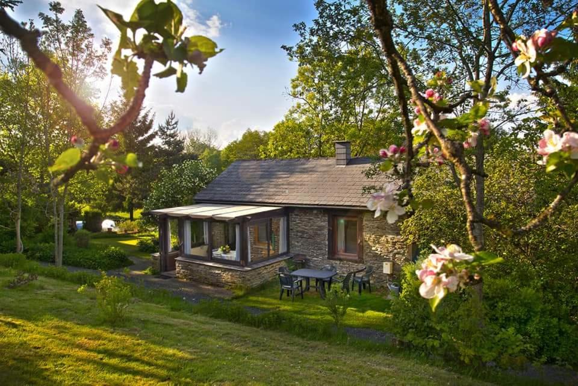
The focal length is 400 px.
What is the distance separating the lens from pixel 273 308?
12625 mm

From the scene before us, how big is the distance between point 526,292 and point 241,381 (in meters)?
5.63

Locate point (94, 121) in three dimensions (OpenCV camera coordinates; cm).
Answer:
(-63, -23, 129)

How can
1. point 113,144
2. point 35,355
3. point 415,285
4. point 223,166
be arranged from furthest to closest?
1. point 223,166
2. point 415,285
3. point 35,355
4. point 113,144

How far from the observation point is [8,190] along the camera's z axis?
56.2 ft

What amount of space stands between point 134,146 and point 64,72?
22.9 metres

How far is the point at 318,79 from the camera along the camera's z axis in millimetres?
31438

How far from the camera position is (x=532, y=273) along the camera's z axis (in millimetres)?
8320

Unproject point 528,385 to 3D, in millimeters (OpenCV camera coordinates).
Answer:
(4248, 3411, 7105)

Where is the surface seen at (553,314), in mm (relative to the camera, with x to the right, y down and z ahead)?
(5206, 2381, 7895)

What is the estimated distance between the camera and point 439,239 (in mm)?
10562

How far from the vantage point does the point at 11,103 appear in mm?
15391

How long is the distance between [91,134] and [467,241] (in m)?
9.85

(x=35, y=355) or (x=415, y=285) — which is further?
(x=415, y=285)

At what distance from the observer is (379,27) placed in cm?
191

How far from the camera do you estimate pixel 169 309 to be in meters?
11.3

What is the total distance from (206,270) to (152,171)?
22.8 metres

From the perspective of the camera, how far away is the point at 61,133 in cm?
1628

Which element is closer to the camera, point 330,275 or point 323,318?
point 323,318

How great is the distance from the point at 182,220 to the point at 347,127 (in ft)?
52.5

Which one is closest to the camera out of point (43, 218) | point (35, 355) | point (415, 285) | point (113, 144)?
point (113, 144)

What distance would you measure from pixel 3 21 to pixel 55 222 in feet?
56.3

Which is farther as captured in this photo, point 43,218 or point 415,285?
point 43,218
